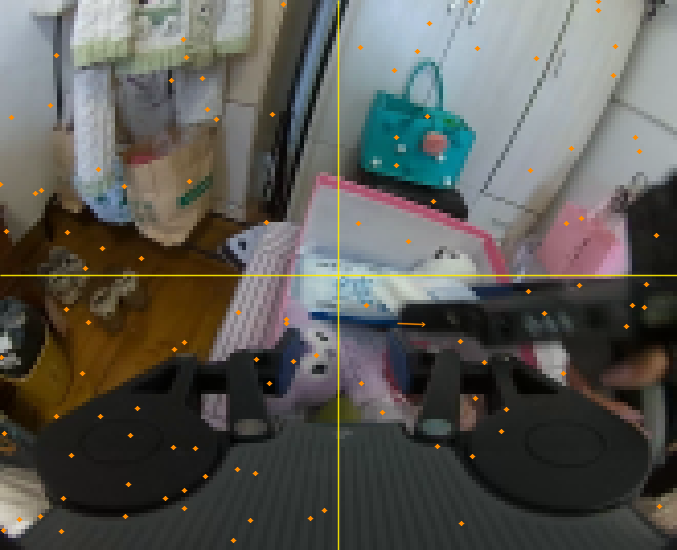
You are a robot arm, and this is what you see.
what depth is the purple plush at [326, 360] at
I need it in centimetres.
23.9 cm
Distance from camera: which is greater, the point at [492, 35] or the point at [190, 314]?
The point at [190, 314]
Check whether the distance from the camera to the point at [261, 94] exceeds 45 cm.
Yes
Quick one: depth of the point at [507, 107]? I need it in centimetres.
86.3 cm
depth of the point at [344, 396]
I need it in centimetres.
23.2 cm
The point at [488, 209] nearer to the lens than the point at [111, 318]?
No
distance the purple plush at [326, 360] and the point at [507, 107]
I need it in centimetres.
103.3 cm
